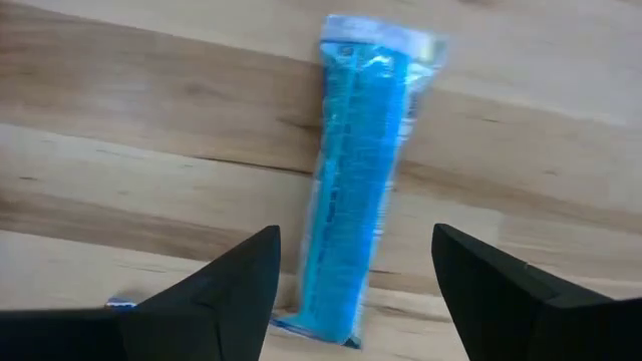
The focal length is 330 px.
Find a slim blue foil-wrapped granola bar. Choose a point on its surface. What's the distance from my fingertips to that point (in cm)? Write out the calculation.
Where the fingertips would meet: pixel (357, 237), depth ≈ 10.9 cm
Slim blue foil-wrapped granola bar: pixel (363, 181), depth ≈ 11.7 cm
Ahead = object depth − fingertip depth = 11.7 − 10.9 = 0.8 cm
Right of the fingertips ≈ 0.3 cm
Down from the fingertips ≈ -1.9 cm
Straight-line distance = √(ahead² + right² + down²) = √(0.8² + 0.3² + (-1.9)²) = 2.1 cm
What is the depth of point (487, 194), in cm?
14.1
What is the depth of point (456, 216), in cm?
14.3
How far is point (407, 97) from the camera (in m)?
0.115
